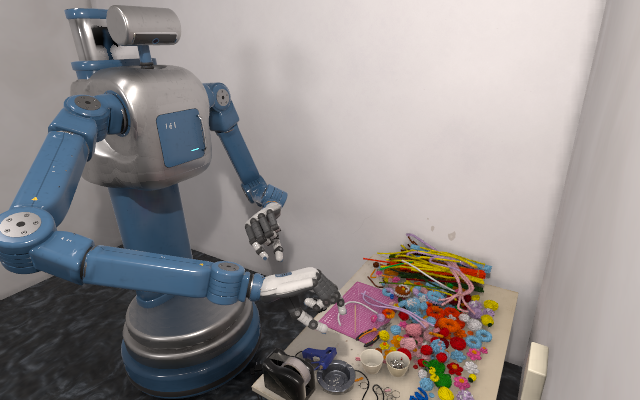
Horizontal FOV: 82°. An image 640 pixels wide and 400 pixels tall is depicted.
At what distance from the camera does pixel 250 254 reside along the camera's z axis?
2.367m

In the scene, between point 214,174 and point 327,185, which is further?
point 214,174

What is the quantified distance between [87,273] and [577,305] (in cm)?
86.6

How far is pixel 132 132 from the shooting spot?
1.186 m

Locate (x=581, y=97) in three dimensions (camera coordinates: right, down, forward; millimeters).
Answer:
(840, -329, 1187)

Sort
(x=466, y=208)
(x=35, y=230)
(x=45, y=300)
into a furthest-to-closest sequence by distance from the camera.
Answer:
(x=45, y=300)
(x=466, y=208)
(x=35, y=230)

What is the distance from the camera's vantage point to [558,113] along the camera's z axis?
48.58 inches

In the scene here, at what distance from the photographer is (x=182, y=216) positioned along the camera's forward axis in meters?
1.677

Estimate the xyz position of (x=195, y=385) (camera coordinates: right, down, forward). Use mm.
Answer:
(-504, 751, 1495)

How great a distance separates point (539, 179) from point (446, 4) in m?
0.706

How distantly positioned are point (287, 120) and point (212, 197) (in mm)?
840

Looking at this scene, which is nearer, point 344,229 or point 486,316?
point 486,316

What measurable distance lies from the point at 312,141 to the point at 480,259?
0.927 m

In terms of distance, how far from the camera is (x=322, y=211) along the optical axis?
6.315 feet

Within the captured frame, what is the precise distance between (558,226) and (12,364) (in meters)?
2.381

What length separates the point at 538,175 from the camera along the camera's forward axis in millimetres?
1330

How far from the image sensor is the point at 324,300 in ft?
2.784

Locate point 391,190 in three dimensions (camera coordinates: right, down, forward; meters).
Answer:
(0.323, -0.043, 1.667)

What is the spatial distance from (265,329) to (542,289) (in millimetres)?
1271

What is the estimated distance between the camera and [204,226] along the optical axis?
252.9 cm

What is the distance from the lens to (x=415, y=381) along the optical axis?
1.102 metres

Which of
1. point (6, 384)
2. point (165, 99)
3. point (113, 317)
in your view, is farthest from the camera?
point (113, 317)

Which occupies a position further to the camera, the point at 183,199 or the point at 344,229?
the point at 183,199
